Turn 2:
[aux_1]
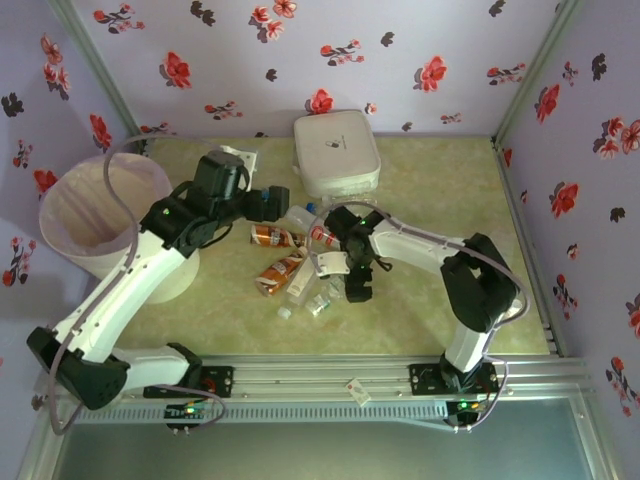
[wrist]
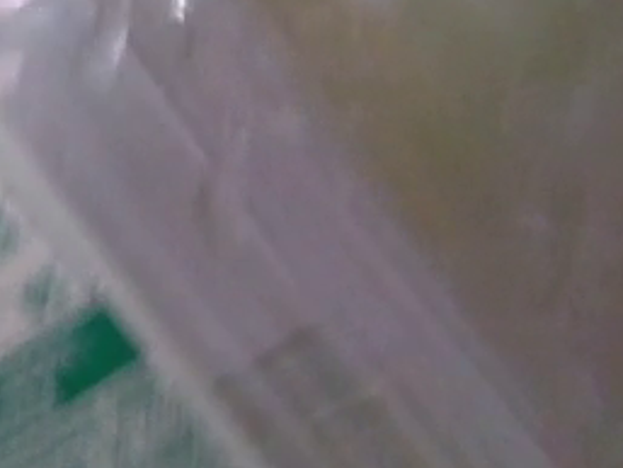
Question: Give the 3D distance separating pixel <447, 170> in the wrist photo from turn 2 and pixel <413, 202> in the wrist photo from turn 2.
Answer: About 6 millimetres.

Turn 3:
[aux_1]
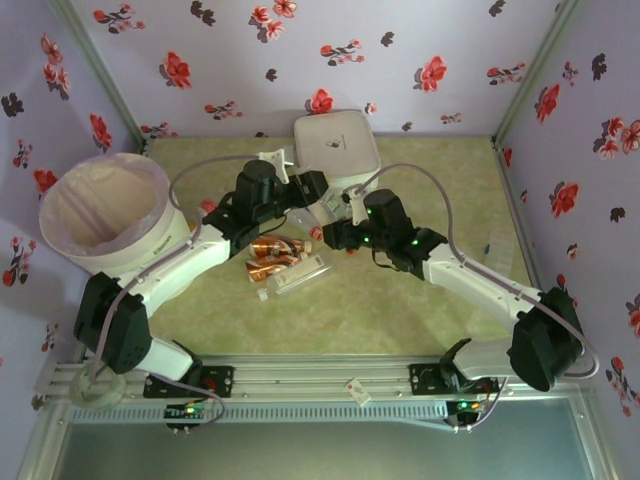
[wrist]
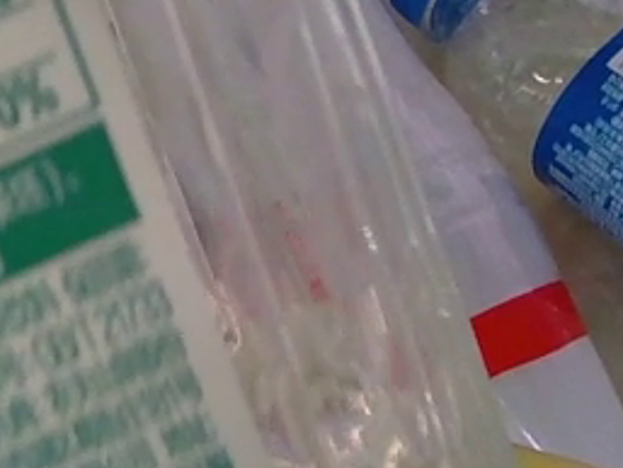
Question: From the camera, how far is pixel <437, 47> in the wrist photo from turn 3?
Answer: I'd say 283 millimetres.

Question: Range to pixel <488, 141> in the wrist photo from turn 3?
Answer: Roughly 268 millimetres.

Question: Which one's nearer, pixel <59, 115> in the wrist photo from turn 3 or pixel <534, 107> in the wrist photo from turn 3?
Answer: Pretty sure it's pixel <59, 115> in the wrist photo from turn 3.

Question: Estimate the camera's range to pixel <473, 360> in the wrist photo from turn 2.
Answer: About 143 millimetres.

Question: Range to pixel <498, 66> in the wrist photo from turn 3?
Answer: I'd say 261 millimetres.

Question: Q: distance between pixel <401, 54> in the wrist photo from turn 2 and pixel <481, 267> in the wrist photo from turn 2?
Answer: About 33 millimetres, straight-line.

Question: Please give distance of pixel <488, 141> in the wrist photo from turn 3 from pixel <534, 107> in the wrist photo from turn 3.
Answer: approx 18 millimetres

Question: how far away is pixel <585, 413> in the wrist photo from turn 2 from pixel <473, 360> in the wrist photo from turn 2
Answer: Roughly 21 millimetres.

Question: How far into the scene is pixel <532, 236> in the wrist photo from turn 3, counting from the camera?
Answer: That's 251 millimetres.

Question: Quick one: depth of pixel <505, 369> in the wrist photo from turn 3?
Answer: Roughly 236 millimetres.

